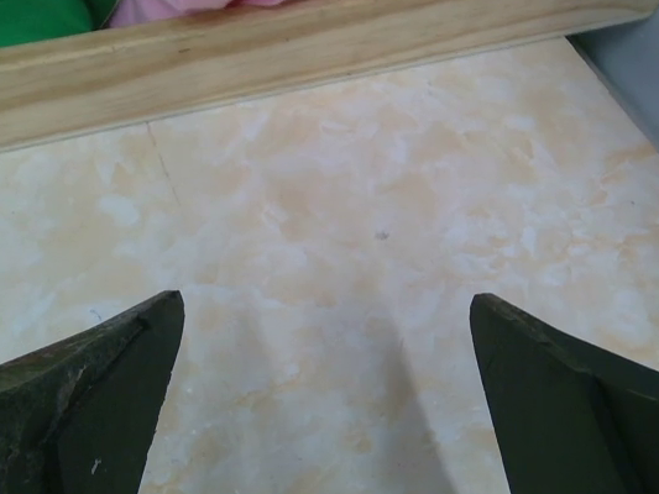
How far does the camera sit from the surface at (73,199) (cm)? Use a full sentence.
Along the camera's viewing axis, the surface at (73,199) is 25.2 centimetres out.
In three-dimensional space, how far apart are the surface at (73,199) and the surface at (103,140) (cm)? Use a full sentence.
From the surface at (73,199) to the surface at (103,140) it is 4.1 centimetres.
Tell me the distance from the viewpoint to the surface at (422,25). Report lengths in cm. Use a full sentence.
The camera is separated from the surface at (422,25) by 27.7 centimetres.
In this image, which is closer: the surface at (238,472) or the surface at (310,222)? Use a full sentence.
Of the surface at (238,472) and the surface at (310,222), the one in front from the camera's view is the surface at (238,472).
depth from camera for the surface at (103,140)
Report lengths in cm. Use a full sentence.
The z-distance from the camera to the surface at (103,140) is 27.2 centimetres.
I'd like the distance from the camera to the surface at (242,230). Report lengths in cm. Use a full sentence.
The photo places the surface at (242,230) at a depth of 24.3 centimetres.
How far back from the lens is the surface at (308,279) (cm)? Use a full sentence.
The distance from the camera to the surface at (308,279) is 23.0 centimetres.
